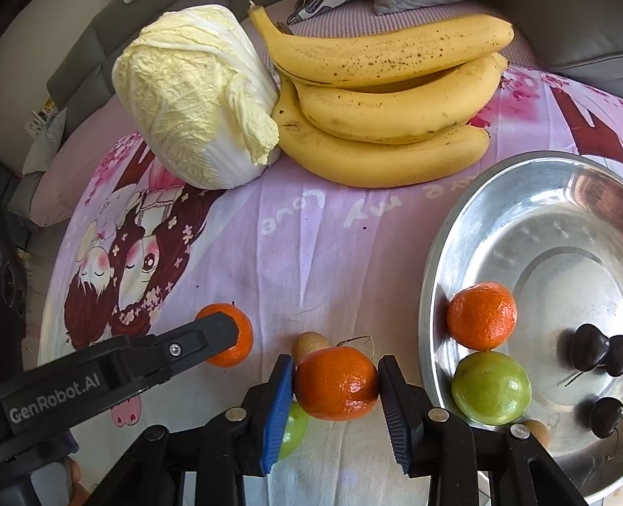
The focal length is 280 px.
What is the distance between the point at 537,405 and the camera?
0.361ft

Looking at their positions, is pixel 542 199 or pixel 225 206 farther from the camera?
pixel 225 206

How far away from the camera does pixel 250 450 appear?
6.4 centimetres

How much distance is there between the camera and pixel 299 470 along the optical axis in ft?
0.47

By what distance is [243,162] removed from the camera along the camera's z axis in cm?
20.9

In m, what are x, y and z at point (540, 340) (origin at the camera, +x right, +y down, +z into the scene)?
(0.145, 0.051, 0.126)

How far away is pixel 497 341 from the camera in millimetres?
115

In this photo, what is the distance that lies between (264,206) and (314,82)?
11.0cm

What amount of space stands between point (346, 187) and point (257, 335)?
0.433 feet

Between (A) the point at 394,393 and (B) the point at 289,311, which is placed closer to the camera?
(A) the point at 394,393

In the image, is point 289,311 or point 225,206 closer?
point 289,311

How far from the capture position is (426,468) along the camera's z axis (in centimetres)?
5.7

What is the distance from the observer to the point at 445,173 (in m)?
0.19

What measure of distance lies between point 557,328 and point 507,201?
93 millimetres

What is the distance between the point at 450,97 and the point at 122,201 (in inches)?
15.91

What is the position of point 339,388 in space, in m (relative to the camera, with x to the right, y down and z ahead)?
(0.011, 0.055, 0.103)

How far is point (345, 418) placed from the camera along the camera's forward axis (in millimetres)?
104
